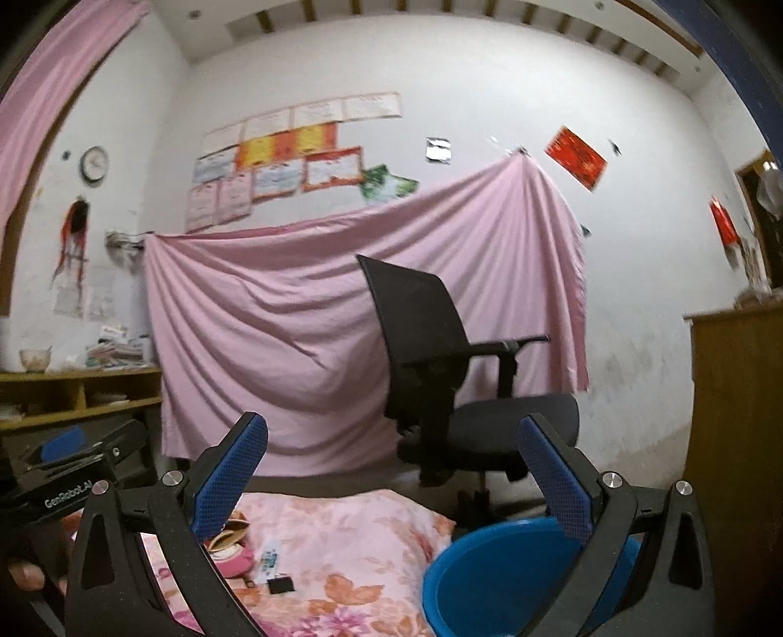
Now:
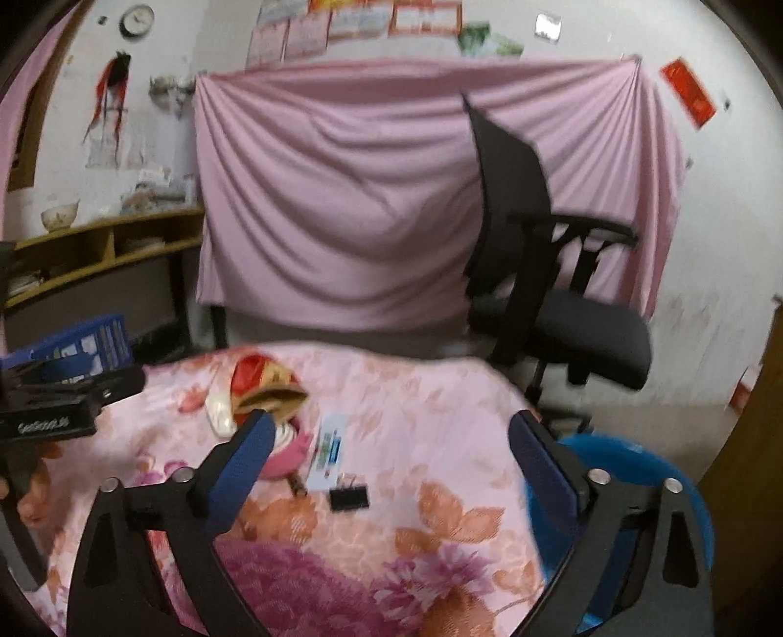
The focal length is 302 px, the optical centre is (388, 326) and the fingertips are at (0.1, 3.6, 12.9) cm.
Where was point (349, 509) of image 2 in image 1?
[281, 592]
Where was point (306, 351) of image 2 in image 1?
[253, 498]
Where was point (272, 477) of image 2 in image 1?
[231, 577]
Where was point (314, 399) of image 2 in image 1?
[259, 530]
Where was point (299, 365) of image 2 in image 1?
[248, 508]
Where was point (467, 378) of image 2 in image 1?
[369, 504]
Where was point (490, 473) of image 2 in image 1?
[377, 564]
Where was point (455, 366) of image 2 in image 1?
[361, 497]
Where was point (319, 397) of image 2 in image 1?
[262, 528]
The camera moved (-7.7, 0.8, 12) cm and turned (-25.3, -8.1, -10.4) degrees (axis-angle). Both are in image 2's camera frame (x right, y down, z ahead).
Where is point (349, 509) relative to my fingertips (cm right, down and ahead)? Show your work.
Same point in image 1: (281, 592)
Lens distortion: too large to triangulate
Depth by eye ≈ 16.7 cm
Right of the camera ≈ -2.5 cm
Down from the camera ≈ 11.7 cm
From the fingertips = (right, down, depth) - fingertips = (-2.5, 11.7, 16.7) - (0.1, 3.6, 12.9) = (-2.6, 8.1, 3.8) cm
Between the fingers? no
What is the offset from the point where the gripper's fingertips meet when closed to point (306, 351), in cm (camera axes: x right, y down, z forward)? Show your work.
Same point in image 1: (253, 498)
Lens distortion: too large to triangulate
Depth by eye ≈ 34.2 cm
Right of the camera ≈ -9.5 cm
Down from the camera ≈ 2.9 cm
From the fingertips = (right, down, depth) - fingertips = (-9.5, 2.9, 34.2) - (0.1, 3.6, 12.9) = (-9.6, -0.7, 21.3) cm
Between the fingers? no
